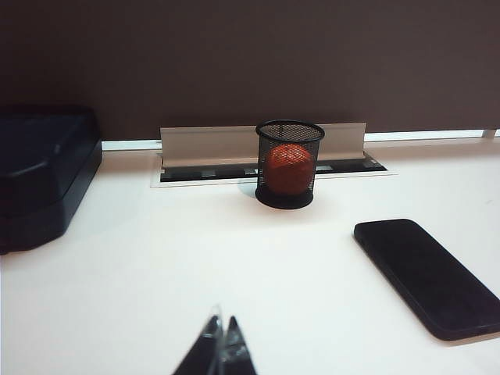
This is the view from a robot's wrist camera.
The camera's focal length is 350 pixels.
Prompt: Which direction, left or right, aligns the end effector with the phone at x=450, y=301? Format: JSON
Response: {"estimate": "right"}

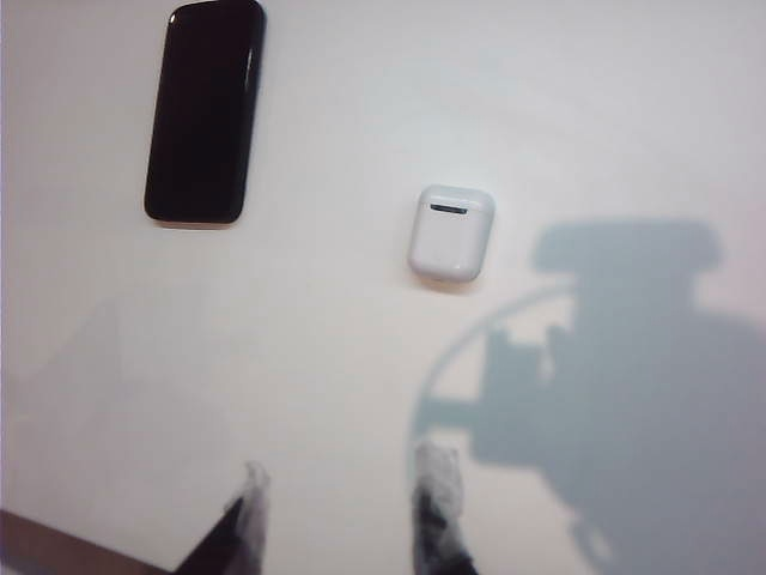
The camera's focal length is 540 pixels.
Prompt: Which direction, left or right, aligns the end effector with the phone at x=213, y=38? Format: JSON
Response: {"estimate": "left"}

